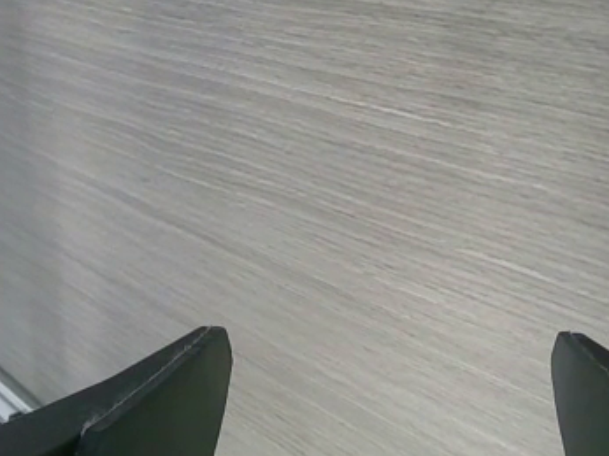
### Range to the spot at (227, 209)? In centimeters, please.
40.6 centimeters

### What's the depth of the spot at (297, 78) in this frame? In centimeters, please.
34.9 centimeters

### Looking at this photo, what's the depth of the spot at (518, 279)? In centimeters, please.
27.9 centimeters

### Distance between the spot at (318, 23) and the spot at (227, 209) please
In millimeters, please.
125 millimeters

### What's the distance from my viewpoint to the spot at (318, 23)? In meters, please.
0.332 meters

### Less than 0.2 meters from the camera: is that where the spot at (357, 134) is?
no

